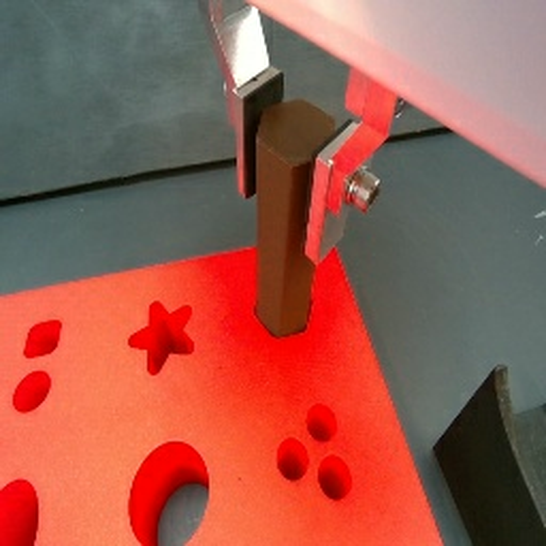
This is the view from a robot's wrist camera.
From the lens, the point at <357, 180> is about 10.7 cm away.
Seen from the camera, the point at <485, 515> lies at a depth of 16.9 cm.
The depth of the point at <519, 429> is 20.8 cm.
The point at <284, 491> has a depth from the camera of 15.1 cm.
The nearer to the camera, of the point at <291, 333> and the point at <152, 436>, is the point at <152, 436>.
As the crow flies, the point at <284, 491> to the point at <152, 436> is 6.7 cm.
